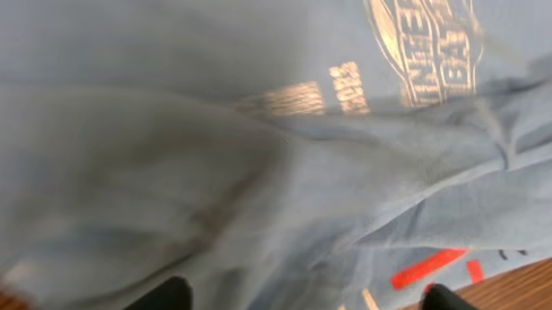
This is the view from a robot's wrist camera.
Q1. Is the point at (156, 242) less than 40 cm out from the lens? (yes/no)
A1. yes

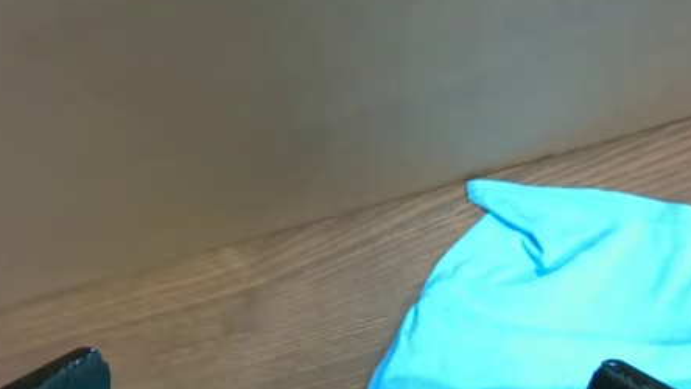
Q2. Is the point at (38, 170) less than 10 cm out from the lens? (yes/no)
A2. no

